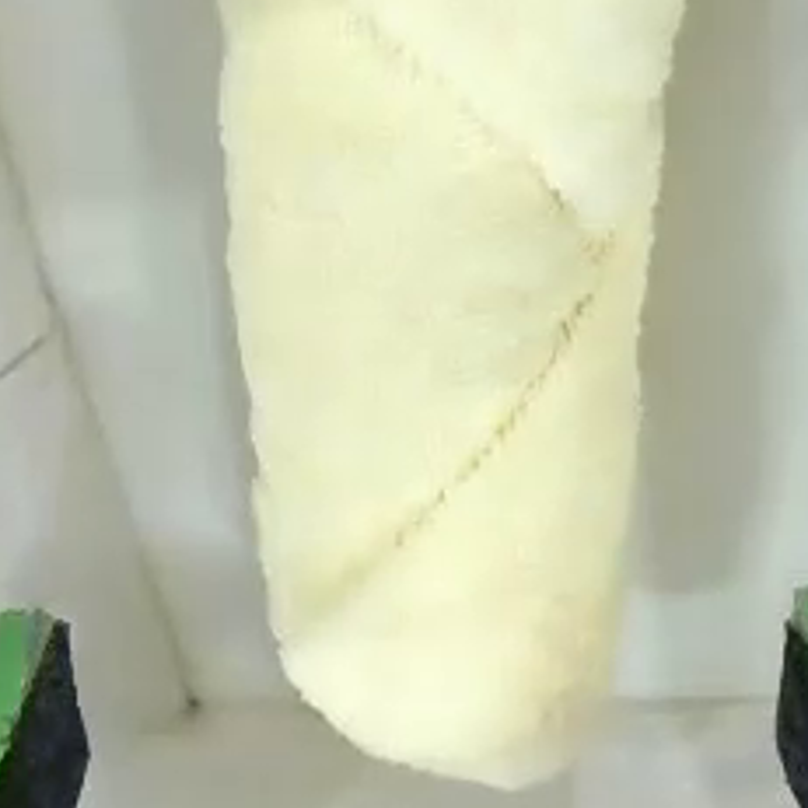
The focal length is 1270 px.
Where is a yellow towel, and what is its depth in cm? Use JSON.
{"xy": [438, 169], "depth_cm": 19.2}
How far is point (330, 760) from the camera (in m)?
0.33
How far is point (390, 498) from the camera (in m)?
0.22
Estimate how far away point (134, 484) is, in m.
0.32
